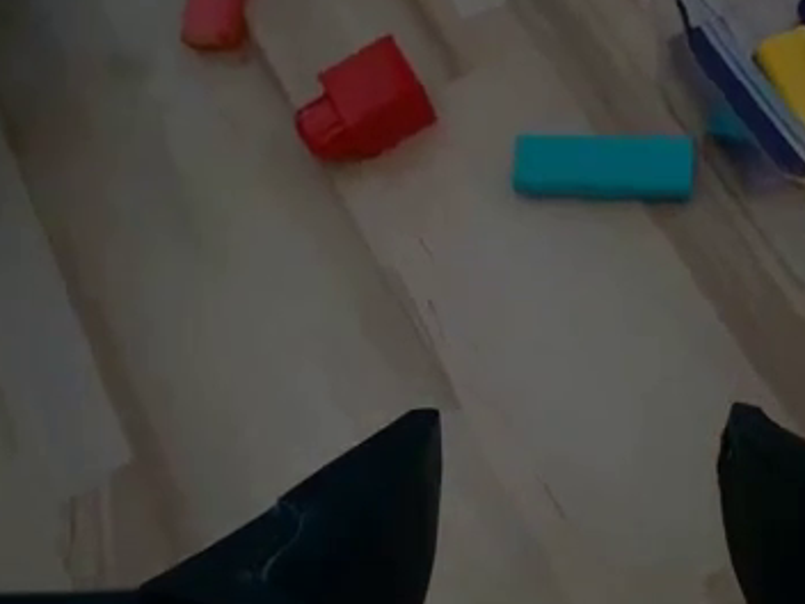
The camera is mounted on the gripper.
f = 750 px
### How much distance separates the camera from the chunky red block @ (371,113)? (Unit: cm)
The camera sees the chunky red block @ (371,113) at a depth of 31.9 cm.

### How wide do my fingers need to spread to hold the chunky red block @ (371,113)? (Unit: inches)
The real-world width of the chunky red block @ (371,113) is close to 1.6 in.

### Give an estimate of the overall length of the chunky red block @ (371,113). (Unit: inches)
The object referred to as the chunky red block @ (371,113) is roughly 2.3 in long.

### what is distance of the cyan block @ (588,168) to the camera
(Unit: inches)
The camera sees the cyan block @ (588,168) at a depth of 12.4 in.

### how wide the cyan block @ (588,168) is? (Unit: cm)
The real-world width of the cyan block @ (588,168) is close to 2.6 cm.

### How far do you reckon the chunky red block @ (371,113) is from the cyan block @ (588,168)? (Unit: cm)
The real-world distance between the chunky red block @ (371,113) and the cyan block @ (588,168) is approximately 9.6 cm.

